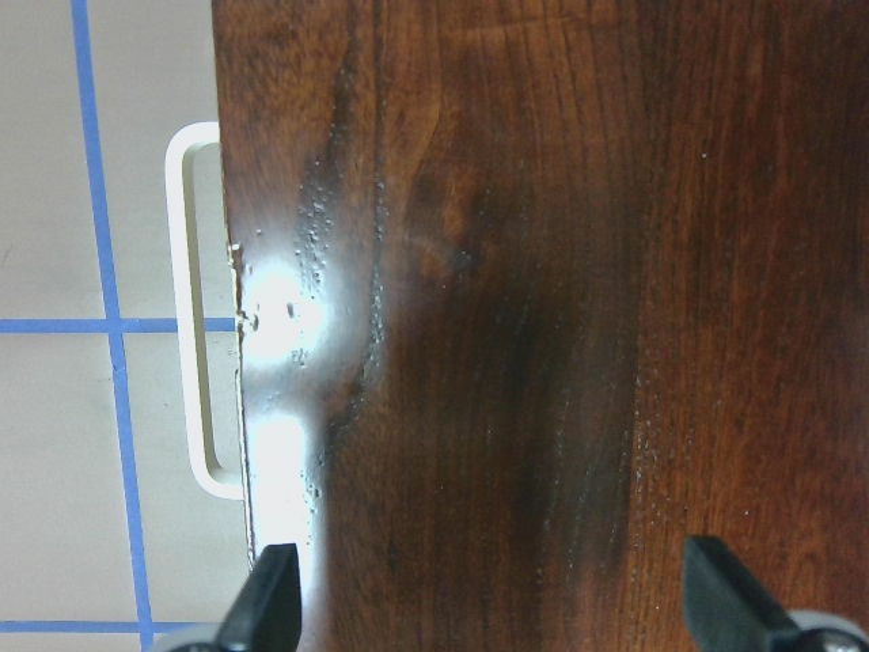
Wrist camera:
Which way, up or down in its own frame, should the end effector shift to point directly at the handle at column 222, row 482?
Down.
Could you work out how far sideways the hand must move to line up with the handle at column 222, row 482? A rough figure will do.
0.11 metres to the left.
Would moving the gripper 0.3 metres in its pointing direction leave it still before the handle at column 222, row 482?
Nope.
